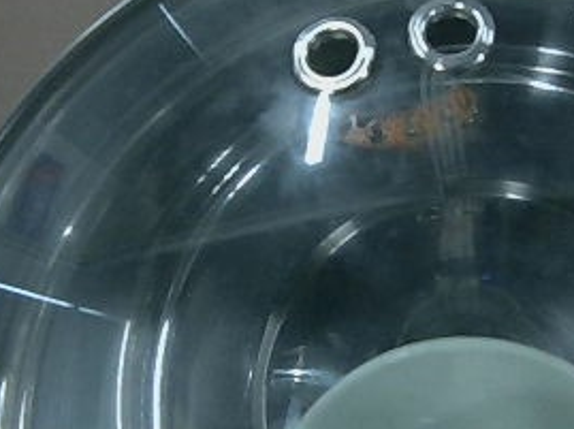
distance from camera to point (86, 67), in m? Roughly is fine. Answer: Somewhere near 0.20 meters.
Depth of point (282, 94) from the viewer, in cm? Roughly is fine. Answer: Approximately 21 centimeters.
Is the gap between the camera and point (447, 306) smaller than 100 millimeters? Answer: No
